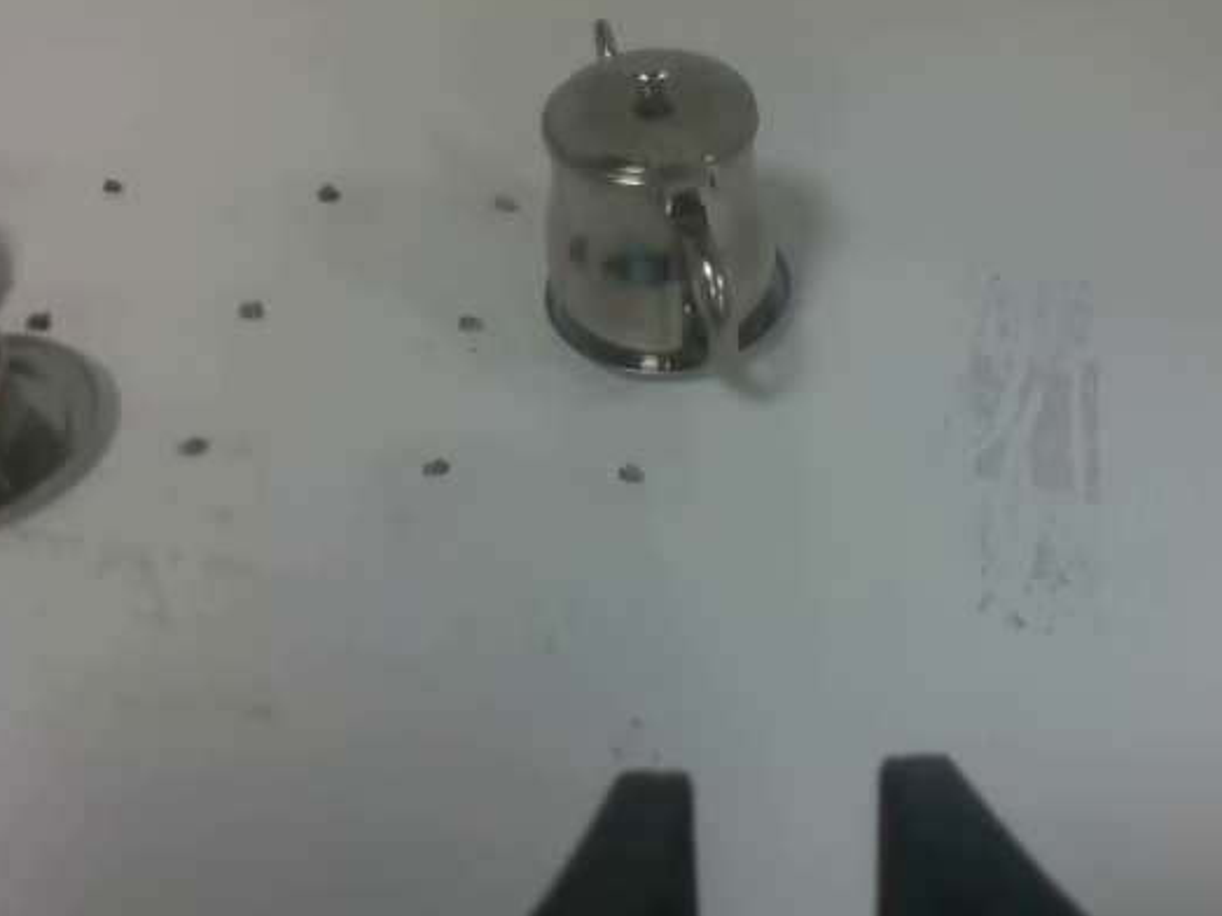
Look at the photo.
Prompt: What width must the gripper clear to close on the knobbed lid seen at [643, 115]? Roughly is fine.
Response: 7 centimeters.

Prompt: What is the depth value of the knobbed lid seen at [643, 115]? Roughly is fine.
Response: 46 centimeters.

